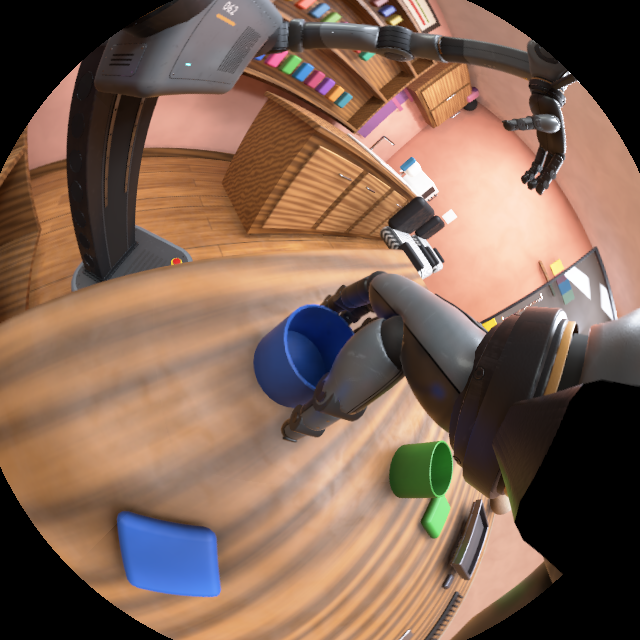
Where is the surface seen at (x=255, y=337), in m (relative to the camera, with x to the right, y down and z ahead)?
(-0.059, 0.016, 0.189)

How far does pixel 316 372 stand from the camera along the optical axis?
21.0cm

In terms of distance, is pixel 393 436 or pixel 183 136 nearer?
pixel 393 436

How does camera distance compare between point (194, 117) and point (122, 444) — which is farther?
point (194, 117)

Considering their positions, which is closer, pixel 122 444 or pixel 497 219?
pixel 122 444

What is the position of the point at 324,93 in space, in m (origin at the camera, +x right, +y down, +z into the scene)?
(0.039, -1.951, 1.074)

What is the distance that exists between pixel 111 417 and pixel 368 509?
25.5 centimetres

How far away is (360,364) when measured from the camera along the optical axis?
0.286ft

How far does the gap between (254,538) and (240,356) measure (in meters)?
0.160

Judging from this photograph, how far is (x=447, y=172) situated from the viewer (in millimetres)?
2248

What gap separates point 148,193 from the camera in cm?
91.4

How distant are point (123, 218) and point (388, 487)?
35.33 inches

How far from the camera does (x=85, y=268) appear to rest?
0.386 m

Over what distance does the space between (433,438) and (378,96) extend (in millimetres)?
2644

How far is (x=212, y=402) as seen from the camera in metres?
0.139

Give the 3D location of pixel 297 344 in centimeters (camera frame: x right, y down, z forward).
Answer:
(-2.3, 2.5, 21.1)

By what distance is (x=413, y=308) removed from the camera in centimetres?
8.0

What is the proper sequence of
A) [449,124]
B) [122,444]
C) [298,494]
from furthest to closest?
1. [449,124]
2. [298,494]
3. [122,444]

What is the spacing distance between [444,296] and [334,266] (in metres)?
3.253

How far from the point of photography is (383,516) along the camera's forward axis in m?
0.167

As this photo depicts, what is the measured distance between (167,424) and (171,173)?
1.901m

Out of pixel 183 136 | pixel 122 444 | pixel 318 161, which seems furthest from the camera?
pixel 183 136

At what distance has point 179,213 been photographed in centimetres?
102.8
